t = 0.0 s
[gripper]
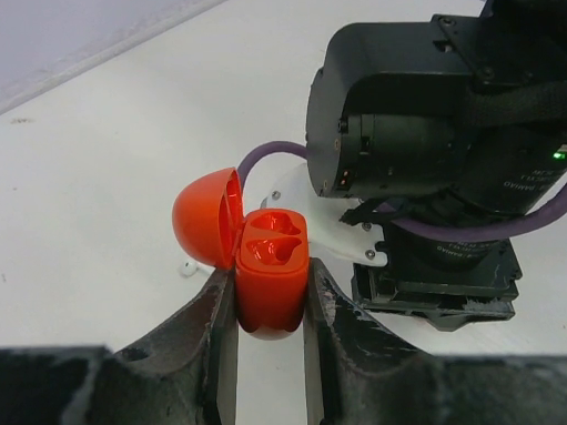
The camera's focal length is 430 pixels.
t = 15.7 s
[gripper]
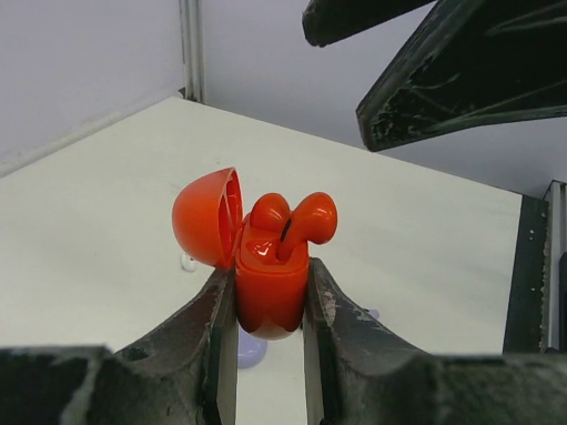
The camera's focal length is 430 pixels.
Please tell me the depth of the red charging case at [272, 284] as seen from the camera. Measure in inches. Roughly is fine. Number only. 4
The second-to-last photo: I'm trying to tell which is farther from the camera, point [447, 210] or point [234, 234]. point [447, 210]
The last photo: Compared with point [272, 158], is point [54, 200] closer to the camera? yes
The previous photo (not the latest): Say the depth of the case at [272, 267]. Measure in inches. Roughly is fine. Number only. 4
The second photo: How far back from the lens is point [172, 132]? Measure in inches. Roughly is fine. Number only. 31
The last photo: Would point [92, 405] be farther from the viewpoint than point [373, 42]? no
